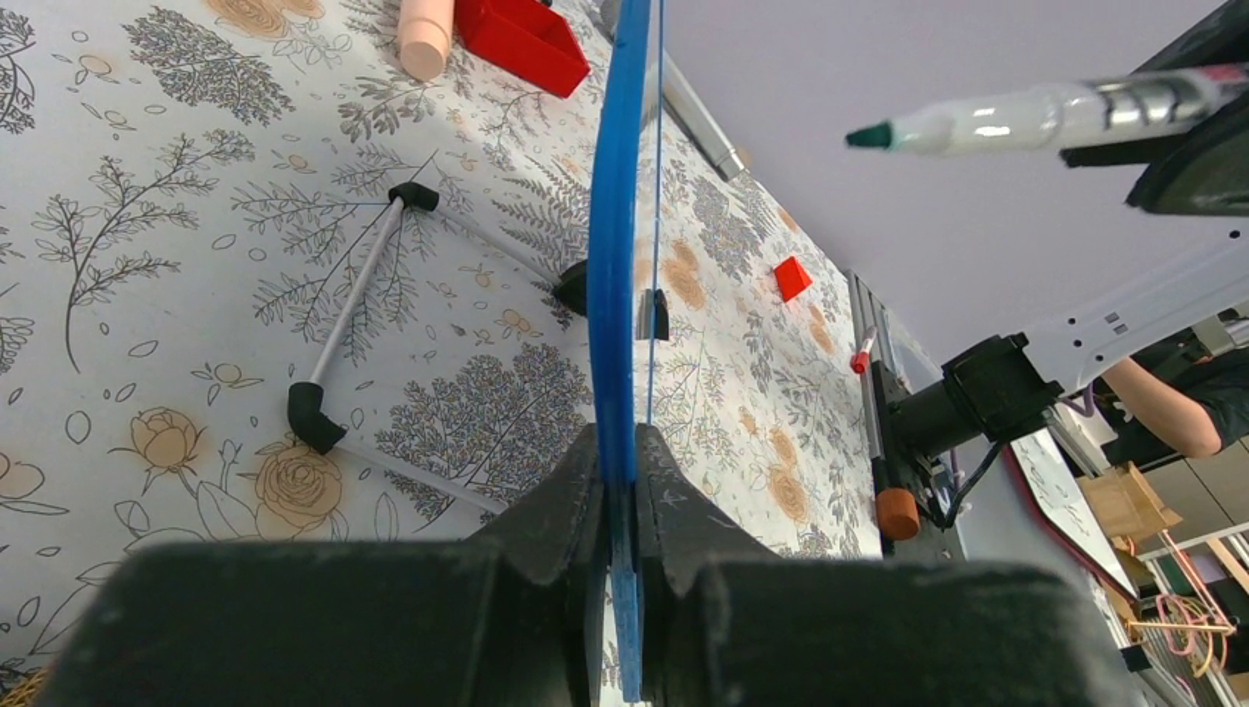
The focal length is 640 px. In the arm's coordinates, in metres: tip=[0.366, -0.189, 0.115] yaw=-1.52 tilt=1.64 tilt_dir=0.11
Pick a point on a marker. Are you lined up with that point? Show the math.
Marker: at (1077, 114)
Where the gripper would land if lowered vertically: (618, 439)
Error right in the picture: about 0.004 m
Error up in the picture: about 0.003 m
Picture right, in the arm's axes = (cos(yaw), sin(yaw)) = (cos(-1.52), sin(-1.52)) = (0.051, -0.999)
Picture up, in the arm's axes = (-sin(yaw), cos(yaw)) = (0.999, 0.051)
Move = error right * picture right + error up * picture up = 0.004 * (0.051, -0.999) + 0.003 * (0.999, 0.051) = (0.003, -0.004) m
New position = tip + move = (0.366, -0.189) + (0.003, -0.004) = (0.369, -0.193) m
Length of the move = sqrt(0.003^2 + (-0.004)^2) = 0.005 m
Lined up (within 0.02 m)? 0.005 < 0.02, so yes
